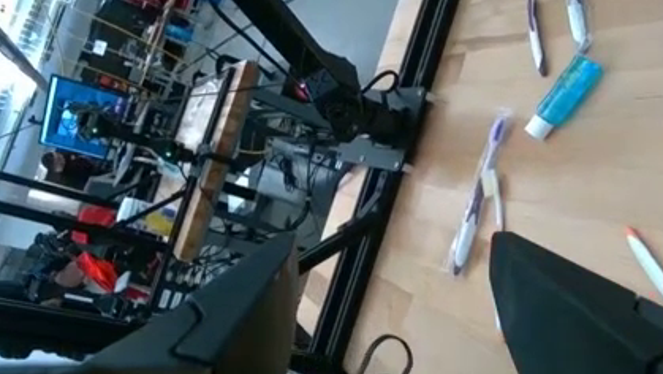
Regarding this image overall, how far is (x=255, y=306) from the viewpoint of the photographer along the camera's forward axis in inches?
2.88

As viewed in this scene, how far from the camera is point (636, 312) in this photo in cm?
6.9

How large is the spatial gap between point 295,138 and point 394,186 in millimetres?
2195

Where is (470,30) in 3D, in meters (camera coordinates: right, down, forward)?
(0.192, -0.215, 0.692)

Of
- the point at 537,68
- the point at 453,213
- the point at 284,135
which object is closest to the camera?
the point at 537,68

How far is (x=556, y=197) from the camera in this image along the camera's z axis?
1.605 feet

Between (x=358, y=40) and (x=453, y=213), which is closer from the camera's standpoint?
(x=453, y=213)

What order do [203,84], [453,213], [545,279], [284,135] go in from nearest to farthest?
1. [545,279]
2. [453,213]
3. [203,84]
4. [284,135]

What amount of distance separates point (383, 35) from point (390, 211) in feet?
7.557

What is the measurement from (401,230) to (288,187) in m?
2.132

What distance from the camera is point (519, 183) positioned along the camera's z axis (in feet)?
1.758

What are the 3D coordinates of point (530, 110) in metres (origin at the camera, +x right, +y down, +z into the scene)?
(0.219, -0.084, 0.550)

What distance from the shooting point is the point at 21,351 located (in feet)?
1.895

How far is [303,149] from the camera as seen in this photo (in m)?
2.792

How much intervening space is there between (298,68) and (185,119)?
1.951 m

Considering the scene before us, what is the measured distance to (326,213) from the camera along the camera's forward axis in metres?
2.327

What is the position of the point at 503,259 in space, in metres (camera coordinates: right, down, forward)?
(0.034, 0.014, 0.100)

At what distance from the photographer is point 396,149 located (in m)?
0.728

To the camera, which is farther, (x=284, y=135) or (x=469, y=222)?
(x=284, y=135)

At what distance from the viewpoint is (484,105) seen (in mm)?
621

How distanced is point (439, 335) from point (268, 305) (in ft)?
1.761

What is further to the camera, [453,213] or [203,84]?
[203,84]

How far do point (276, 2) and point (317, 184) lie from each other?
6.279 feet
